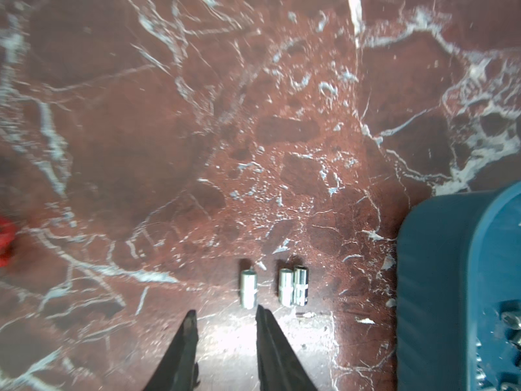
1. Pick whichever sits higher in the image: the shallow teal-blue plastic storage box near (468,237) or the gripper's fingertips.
The shallow teal-blue plastic storage box near (468,237).
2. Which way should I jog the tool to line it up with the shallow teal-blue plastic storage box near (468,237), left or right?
Right.
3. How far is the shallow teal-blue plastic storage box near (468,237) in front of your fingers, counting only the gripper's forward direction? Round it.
0.04 m.
